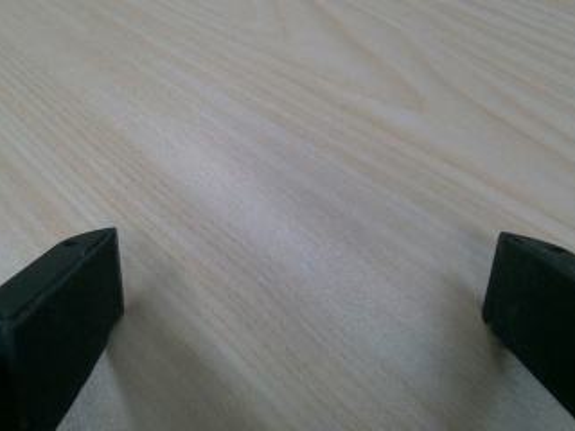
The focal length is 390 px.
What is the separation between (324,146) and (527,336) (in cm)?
7.3

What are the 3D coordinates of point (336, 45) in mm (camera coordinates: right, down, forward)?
(18, -63, 146)

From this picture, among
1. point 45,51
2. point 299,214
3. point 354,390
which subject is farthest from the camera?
point 45,51

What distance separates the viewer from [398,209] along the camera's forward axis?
0.378 ft

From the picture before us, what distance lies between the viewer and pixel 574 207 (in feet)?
0.390

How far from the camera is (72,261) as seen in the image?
6.4 cm

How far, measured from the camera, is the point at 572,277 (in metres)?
0.068

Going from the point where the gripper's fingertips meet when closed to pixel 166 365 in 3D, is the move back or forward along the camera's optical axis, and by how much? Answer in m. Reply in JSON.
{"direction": "back", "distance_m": 0.021}

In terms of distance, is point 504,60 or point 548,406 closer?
point 548,406

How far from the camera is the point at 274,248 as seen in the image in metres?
0.107

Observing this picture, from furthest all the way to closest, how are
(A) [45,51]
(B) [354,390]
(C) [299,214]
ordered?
(A) [45,51]
(C) [299,214]
(B) [354,390]

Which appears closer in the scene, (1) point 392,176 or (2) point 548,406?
(2) point 548,406

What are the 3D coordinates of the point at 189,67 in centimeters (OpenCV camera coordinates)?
(-3.5, -5.3, 13.6)

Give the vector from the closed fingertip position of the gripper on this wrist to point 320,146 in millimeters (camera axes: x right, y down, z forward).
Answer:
(8, -28, 11)

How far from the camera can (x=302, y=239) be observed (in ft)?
0.357

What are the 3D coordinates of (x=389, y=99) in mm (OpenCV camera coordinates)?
(34, -39, 134)

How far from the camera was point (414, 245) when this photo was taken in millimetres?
110

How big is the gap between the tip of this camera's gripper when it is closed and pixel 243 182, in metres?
0.022

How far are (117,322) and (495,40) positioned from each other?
162 millimetres

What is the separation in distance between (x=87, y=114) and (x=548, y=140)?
0.150 metres

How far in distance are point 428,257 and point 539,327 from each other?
0.036 metres

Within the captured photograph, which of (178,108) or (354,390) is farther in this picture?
(178,108)

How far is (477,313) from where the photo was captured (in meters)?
0.103

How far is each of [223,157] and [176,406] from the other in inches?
2.75

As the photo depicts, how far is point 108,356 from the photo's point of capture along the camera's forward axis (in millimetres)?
92

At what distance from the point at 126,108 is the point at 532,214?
0.130 meters

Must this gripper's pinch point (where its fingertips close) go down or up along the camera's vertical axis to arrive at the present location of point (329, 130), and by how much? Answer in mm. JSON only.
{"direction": "up", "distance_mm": 34}
